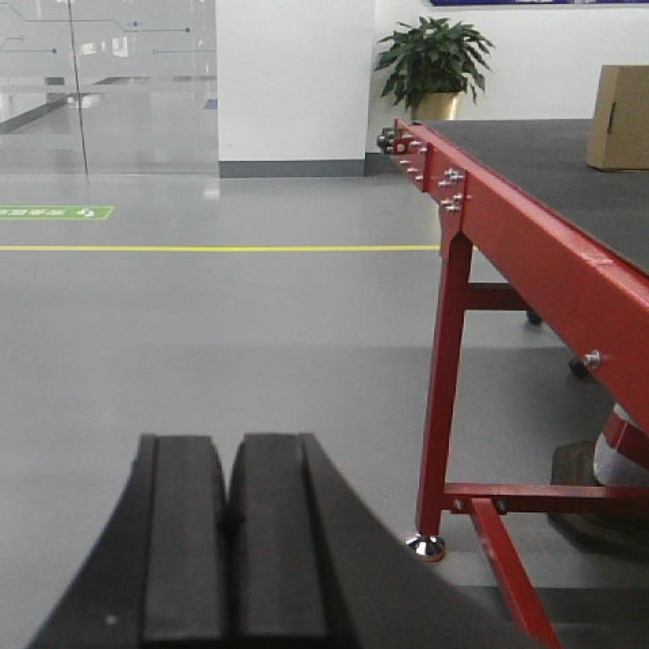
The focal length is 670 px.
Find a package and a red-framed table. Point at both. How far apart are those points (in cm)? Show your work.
Package: pixel (625, 114), depth ≈ 104.0 cm
Red-framed table: pixel (523, 230), depth ≈ 85.9 cm
Offset across the image ≈ 30.8 cm
Depth offset = 104.0 - 85.9 = 18.1 cm
Total distance = √(offset across the image² + depth offset²) = √(30.8² + 18.1²) = 35.7 cm
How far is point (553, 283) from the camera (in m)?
0.765
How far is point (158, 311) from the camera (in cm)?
237.4
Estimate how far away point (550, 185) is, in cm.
99.5
